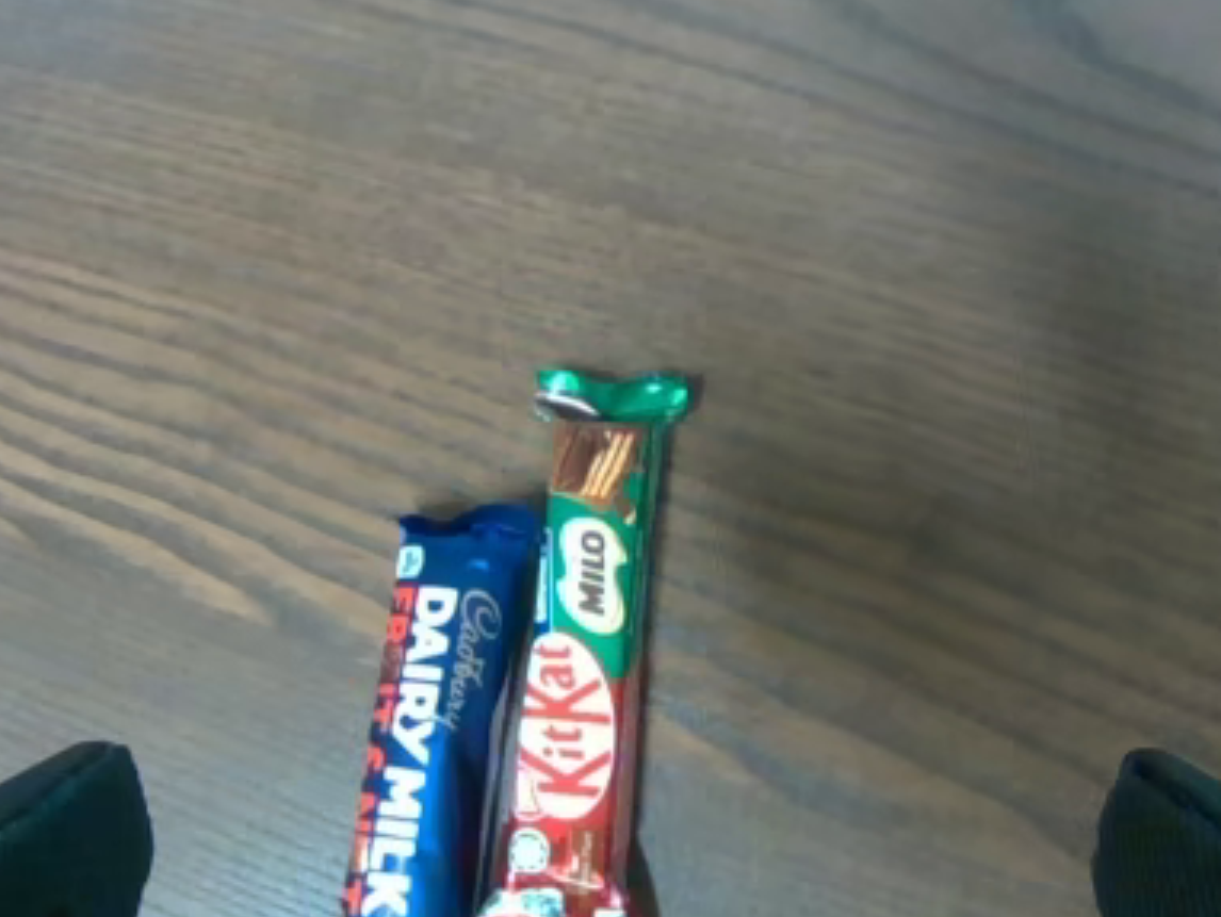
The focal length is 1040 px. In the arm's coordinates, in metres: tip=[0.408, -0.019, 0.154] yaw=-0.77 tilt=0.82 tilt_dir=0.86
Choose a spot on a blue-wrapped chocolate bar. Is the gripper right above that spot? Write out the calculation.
Blue-wrapped chocolate bar: pixel (465, 557)
Spot straight below the gripper: (646, 819)
Offset right in the image ≈ -0.042 m
Offset up in the image ≈ 0.059 m
Image right, in the arm's axes = (cos(yaw), sin(yaw)) = (cos(-0.77), sin(-0.77)) = (0.718, -0.696)
Image up, in the arm's axes = (-sin(yaw), cos(yaw)) = (0.696, 0.718)
Move = offset right * image right + offset up * image up = -0.042 * (0.718, -0.696) + 0.059 * (0.696, 0.718) = (0.011, 0.072) m
Goal = tip + move = (0.408, -0.019) + (0.011, 0.072) = (0.419, 0.053) m
Length of the move = sqrt(0.011^2 + 0.072^2) = 0.073 m
Lined up (within 0.02 m)? 0.073 >= 0.02, so no
